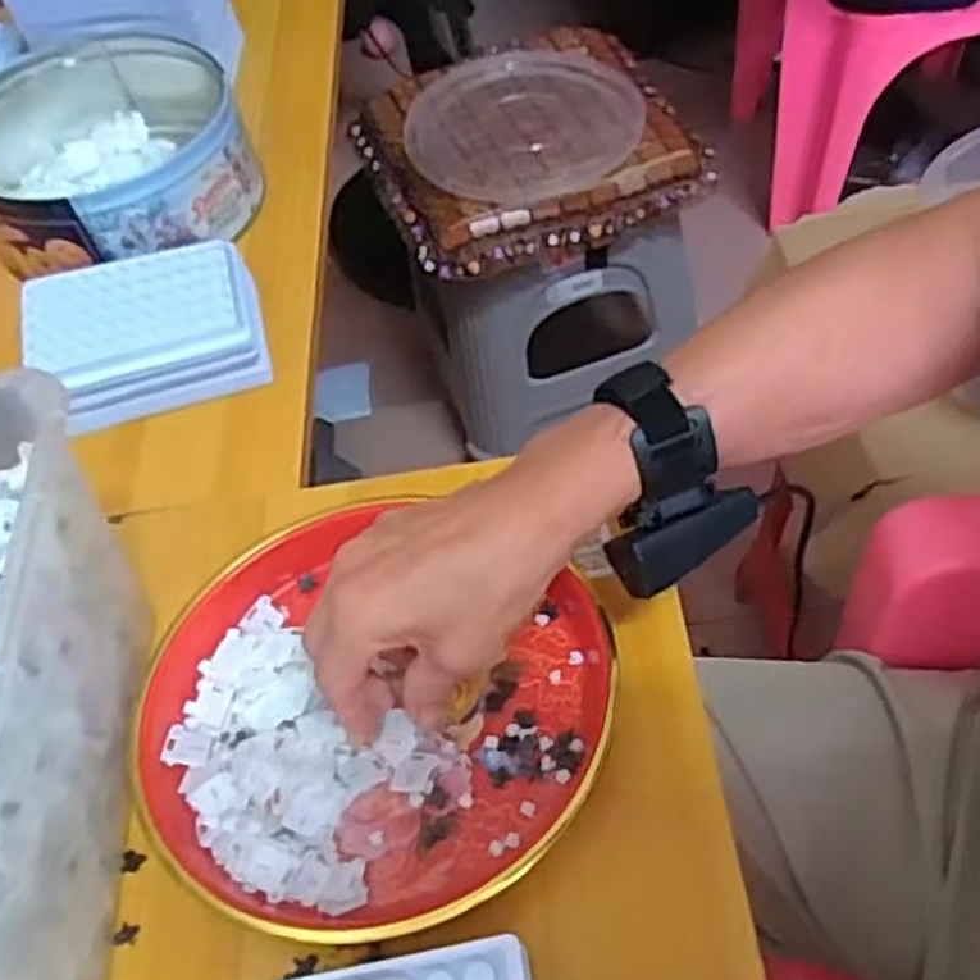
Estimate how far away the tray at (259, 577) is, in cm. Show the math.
Endpoints: (135, 721), (610, 718)
True span ~ 22.4 cm
Span in the image = sqrt((610 - 135)**2 + (721 - 718)**2) = 475 px
Focal length ~ 970 px
Depth = focal length * true span / span in the image = 970 * 22.4 / 475 = 45.7 cm
